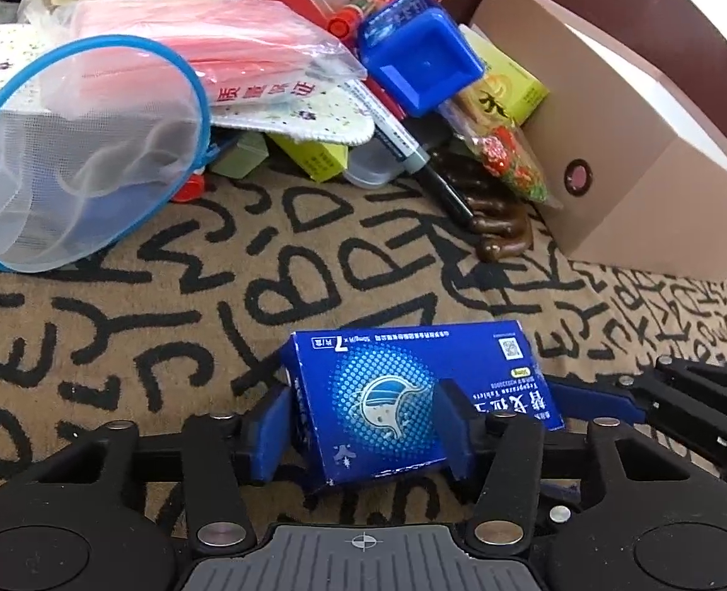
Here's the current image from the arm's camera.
Q: Please report the distance between the lens and the brown cardboard box at pixel 644,157. Answer in inches.
A: 9.6 in
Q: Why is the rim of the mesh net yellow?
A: The net's rim is blue, not yellow.
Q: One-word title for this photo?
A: Clutter
Q: How far back from the lens is point 304,505 (inches)?
A: 5.7 in
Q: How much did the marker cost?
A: Can't tell from the photo.
Q: Camera distance of the pink packet at pixel 214,33 (inches)?
A: 5.7 in
Q: Is the blue cube tub at pixel 417,57 more in the foreground than the blue medicine box at pixel 403,393? Answer yes or no.
A: no
